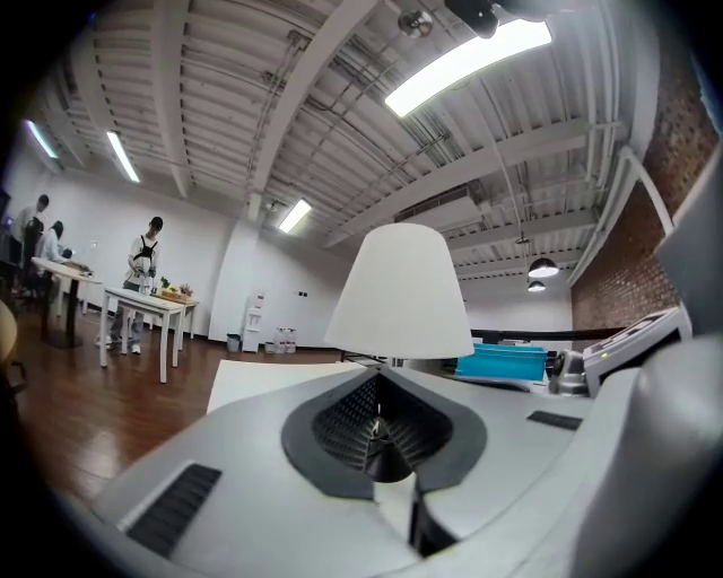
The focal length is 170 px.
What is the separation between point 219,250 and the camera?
2716mm

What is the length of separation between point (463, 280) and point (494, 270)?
1.07 meters

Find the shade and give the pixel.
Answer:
(398, 295)

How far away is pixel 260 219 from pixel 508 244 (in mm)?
5630

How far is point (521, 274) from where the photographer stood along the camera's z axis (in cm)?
407.3

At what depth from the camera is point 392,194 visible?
8.307 feet

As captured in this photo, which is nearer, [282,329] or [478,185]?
[478,185]

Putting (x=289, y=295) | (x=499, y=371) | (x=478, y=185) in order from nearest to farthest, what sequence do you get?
(x=499, y=371), (x=478, y=185), (x=289, y=295)

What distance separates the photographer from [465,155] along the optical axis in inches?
63.83

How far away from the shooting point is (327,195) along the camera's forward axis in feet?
9.04

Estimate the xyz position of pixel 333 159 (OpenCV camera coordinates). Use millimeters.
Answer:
(-539, -1730, 1988)

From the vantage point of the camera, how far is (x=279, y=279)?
3.50 metres

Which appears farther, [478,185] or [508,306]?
[508,306]

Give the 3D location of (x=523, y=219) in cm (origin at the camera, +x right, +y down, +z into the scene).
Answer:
(284.2, -126.3, 248.6)

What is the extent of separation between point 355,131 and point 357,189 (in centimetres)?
101.5

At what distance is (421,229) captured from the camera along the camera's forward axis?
223 millimetres

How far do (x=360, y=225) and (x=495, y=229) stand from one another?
2.75 m

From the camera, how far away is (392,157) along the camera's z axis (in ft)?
6.21
